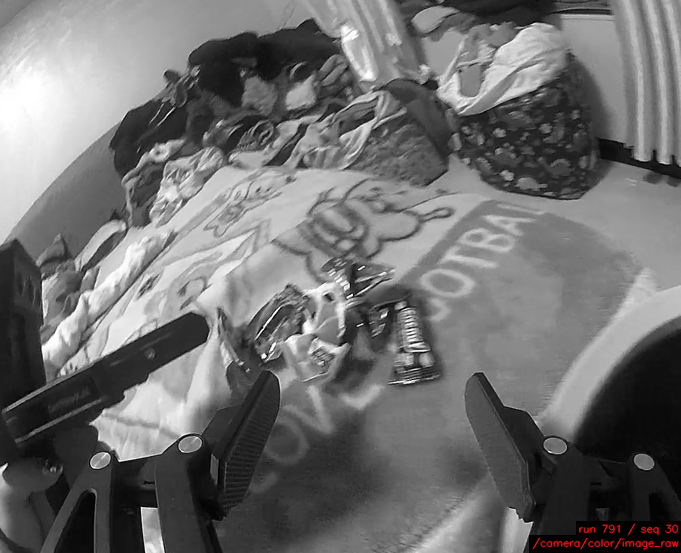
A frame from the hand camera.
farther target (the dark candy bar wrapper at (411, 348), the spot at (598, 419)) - The dark candy bar wrapper at (411, 348)
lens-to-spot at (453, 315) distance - 23.9 centimetres
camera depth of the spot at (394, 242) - 33.4 centimetres
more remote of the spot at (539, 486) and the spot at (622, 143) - The spot at (622, 143)
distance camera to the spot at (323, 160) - 131.3 centimetres
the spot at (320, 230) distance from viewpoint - 38.2 centimetres
